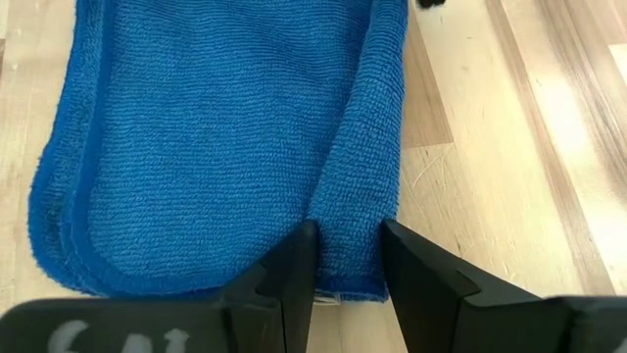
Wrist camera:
Say whether the spot at pixel (x=31, y=201) sits closer to the lens than the spot at pixel (x=412, y=260) does. (yes/no) no
Say whether the spot at pixel (x=511, y=79) sits closer to the lens than the spot at pixel (x=486, y=232) does. (yes/no) no
Next, the distance between the spot at pixel (x=343, y=226) and the spot at pixel (x=314, y=144). Report lengths in millimeters. No need to be exact. 36mm
Say whether the spot at pixel (x=343, y=226) is located less than 200mm from the camera that shot this. (yes/no) yes
How far is the spot at pixel (x=564, y=204) from where the picture was taken, in millimeters? No need to be exact. 121mm
How far from the camera would you say the spot at pixel (x=314, y=144) is, in millimeters? No need to be exact. 121mm
How far from the spot at pixel (x=412, y=260) is the spot at pixel (x=31, y=201), in millimeters? No need to be exact. 128mm
